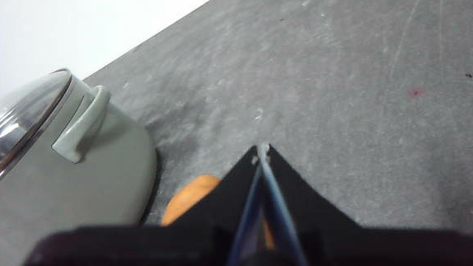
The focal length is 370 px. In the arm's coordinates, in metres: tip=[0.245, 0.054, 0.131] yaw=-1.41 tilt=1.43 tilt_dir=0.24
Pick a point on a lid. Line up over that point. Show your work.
Lid: at (20, 113)
Spot straight below the gripper: below the picture
Error right in the picture ≈ -0.322 m
Error up in the picture ≈ 0.254 m
Picture right, in the arm's axes = (cos(yaw), sin(yaw)) = (cos(-1.41), sin(-1.41)) = (0.160, -0.987)
Picture up, in the arm's axes = (-sin(yaw), cos(yaw)) = (0.987, 0.160)
Move = error right × picture right + error up × picture up = -0.322 × (0.160, -0.987) + 0.254 × (0.987, 0.160) = (0.199, 0.358) m
New position = tip + move = (0.245, 0.054) + (0.199, 0.358) = (0.444, 0.412) m
Length of the move = √(0.199² + 0.358²) = 0.410 m
Lined up before the move (within 0.02 m)? 0.410 ≥ 0.02, so no
